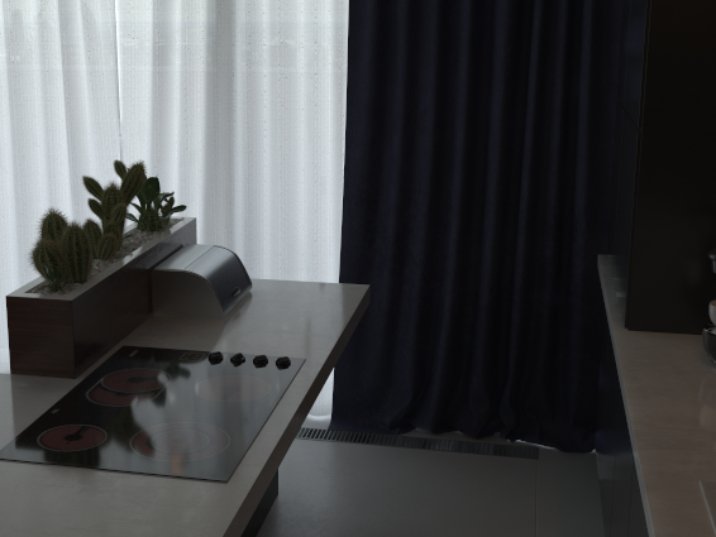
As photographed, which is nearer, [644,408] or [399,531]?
[644,408]

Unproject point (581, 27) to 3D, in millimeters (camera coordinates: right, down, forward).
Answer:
(785, -855, 4024)

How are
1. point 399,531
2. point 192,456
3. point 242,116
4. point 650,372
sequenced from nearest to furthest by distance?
point 192,456
point 650,372
point 399,531
point 242,116

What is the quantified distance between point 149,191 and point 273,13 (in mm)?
1069

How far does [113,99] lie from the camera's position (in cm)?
437

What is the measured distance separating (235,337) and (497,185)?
1426mm

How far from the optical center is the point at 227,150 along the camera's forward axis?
4.36m

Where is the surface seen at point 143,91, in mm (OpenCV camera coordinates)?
(-852, -705, 4378)

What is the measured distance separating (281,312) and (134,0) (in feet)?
5.35

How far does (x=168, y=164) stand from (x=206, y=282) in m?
1.32

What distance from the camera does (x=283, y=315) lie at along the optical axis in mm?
3297

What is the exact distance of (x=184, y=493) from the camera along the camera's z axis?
212 centimetres

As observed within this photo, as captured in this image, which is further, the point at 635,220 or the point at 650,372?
the point at 635,220

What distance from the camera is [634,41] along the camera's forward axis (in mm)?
3335

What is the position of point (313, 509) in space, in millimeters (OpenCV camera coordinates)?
(-152, 808, 3755)

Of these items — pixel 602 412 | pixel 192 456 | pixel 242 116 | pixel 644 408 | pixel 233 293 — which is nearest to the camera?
pixel 192 456

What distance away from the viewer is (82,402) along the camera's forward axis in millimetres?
2565

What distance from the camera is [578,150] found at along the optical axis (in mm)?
4094

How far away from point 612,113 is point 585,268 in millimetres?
569

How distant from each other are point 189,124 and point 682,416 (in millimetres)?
2415

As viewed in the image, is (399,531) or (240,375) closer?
(240,375)

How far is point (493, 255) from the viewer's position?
418 cm

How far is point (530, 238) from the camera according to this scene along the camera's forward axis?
164 inches
